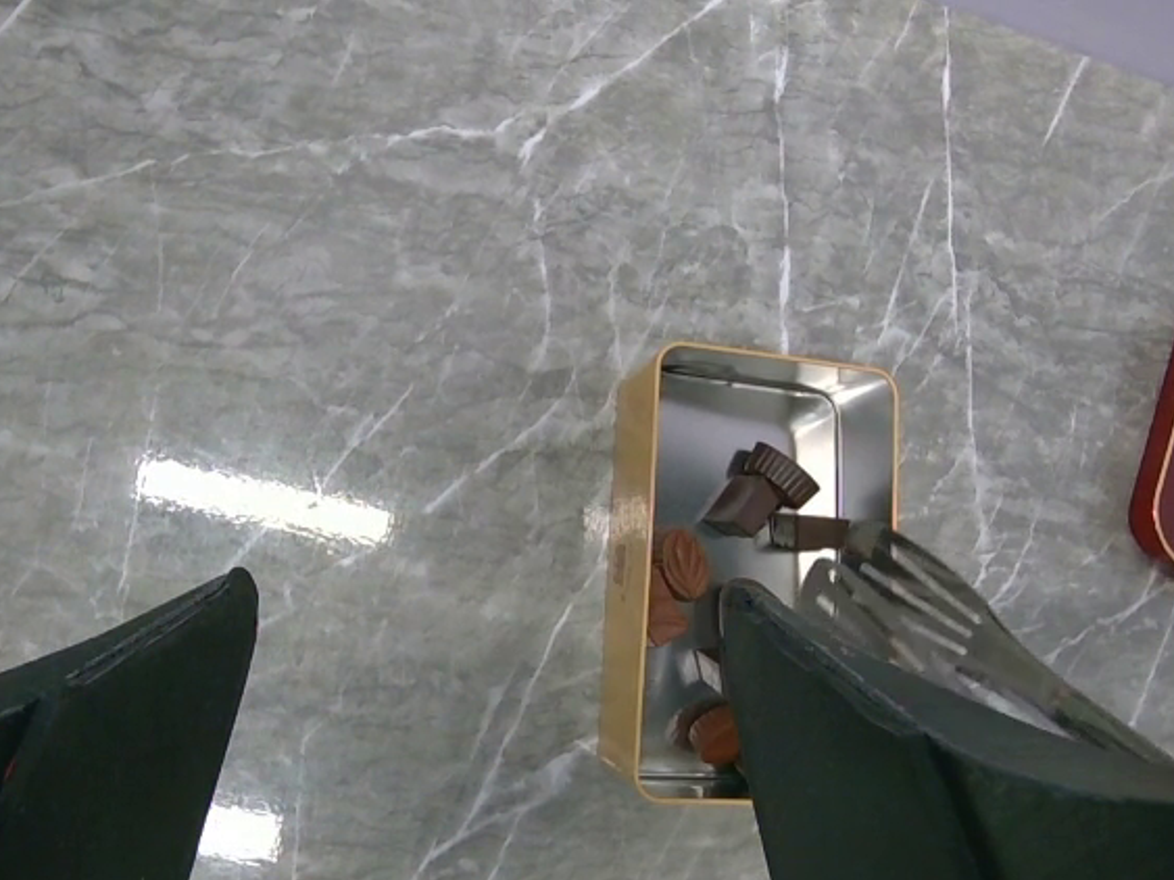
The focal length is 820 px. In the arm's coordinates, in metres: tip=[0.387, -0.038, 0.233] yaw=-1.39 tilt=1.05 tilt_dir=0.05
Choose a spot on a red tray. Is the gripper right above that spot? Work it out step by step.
Red tray: at (1158, 511)
Where the gripper would land: (401, 613)
Gap right in the image ≈ 0.396 m
Gap up in the image ≈ 0.059 m
Image right, in the arm's axes = (cos(yaw), sin(yaw)) = (cos(-1.39), sin(-1.39)) = (0.180, -0.984)
Image up, in the arm's axes = (-sin(yaw), cos(yaw)) = (0.984, 0.180)
Move = gap right × image right + gap up × image up = 0.396 × (0.180, -0.984) + 0.059 × (0.984, 0.180) = (0.129, -0.379) m
Goal = tip + move = (0.387, -0.038) + (0.129, -0.379) = (0.516, -0.417) m
Distance to move = √(0.129² + (-0.379)²) = 0.400 m
Lined up (within 0.02 m)? 0.400 ≥ 0.02, so no
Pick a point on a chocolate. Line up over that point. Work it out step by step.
Chocolate: at (797, 486)
Where the gripper would land: (401, 613)
Gap right in the image ≈ 0.177 m
Gap up in the image ≈ 0.060 m
Image right, in the arm's axes = (cos(yaw), sin(yaw)) = (cos(-1.39), sin(-1.39)) = (0.180, -0.984)
Image up, in the arm's axes = (-sin(yaw), cos(yaw)) = (0.984, 0.180)
Move = gap right × image right + gap up × image up = 0.177 × (0.180, -0.984) + 0.060 × (0.984, 0.180) = (0.091, -0.163) m
Goal = tip + move = (0.387, -0.038) + (0.091, -0.163) = (0.478, -0.201) m
Distance to move = √(0.091² + (-0.163)²) = 0.187 m
Lined up already (within 0.02 m)? 0.187 ≥ 0.02, so no
